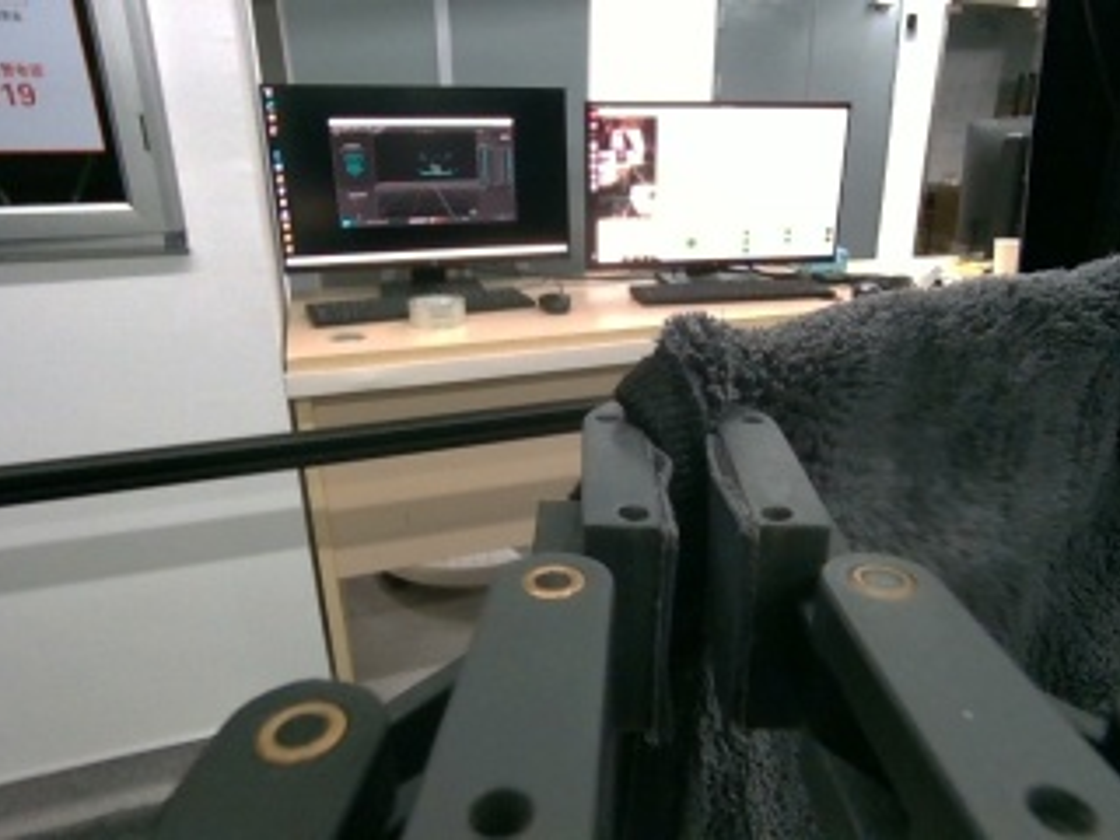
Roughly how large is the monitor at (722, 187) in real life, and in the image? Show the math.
Actual span ≈ 61.1 cm
Edges: (586, 187), (841, 187)
Span in pixels = 841 - 586 = 255 px
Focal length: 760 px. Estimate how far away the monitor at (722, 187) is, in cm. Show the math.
Depth = focal length · actual span / span in pixels = 760 · 61.1 / 255 = 182.1 cm
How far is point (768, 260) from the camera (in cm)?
182.1
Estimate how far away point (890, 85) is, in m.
5.221
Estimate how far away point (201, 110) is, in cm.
105.0
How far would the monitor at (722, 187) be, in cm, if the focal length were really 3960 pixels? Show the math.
Depth = focal length · actual span / span in pixels = 3960 · 61.1 / 255 = 948.8 cm
